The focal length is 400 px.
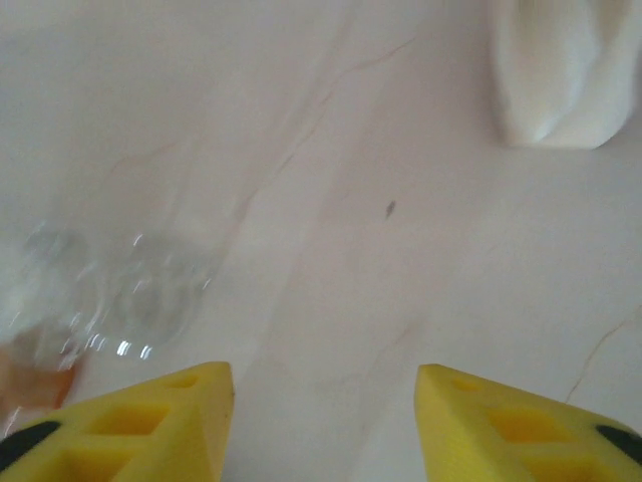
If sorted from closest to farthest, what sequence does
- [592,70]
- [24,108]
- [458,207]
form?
[592,70]
[458,207]
[24,108]

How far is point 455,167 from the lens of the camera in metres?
0.283

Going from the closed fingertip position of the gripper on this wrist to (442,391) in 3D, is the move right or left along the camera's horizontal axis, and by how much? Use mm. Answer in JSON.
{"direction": "right", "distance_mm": 23}

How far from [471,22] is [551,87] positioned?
0.355 ft

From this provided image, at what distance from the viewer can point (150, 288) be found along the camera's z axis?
35.7 cm

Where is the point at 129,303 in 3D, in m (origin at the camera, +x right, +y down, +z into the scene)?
(-0.175, 0.058, 0.362)

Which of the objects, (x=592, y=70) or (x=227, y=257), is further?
(x=227, y=257)

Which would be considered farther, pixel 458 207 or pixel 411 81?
pixel 411 81

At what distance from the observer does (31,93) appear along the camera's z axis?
0.449 metres

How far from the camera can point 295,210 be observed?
0.320m

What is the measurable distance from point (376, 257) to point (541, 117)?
13.8 cm

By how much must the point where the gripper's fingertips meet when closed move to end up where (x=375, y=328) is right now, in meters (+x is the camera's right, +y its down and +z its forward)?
(0.040, 0.030, 0.192)

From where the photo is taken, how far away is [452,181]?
0.282 m

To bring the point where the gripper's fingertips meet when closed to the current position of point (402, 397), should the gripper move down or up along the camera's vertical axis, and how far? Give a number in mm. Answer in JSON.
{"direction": "down", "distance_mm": 75}

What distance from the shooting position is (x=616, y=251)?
0.800ft

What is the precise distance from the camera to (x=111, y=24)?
0.420 metres

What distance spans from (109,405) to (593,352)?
271 millimetres

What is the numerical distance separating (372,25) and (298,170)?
0.132m

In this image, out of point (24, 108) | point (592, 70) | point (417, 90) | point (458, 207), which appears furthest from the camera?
point (24, 108)

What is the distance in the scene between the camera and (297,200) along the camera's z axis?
0.320 meters

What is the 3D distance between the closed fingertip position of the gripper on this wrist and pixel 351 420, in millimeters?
213

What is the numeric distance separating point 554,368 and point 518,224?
0.094m

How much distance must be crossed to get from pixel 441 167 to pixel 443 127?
31mm

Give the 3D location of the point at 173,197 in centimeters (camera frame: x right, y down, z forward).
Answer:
(-13.4, -4.0, 36.2)

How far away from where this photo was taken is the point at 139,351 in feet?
1.153

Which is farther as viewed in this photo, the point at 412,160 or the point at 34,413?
the point at 34,413

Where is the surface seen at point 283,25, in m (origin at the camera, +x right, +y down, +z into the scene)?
(-0.032, -0.191, 0.347)
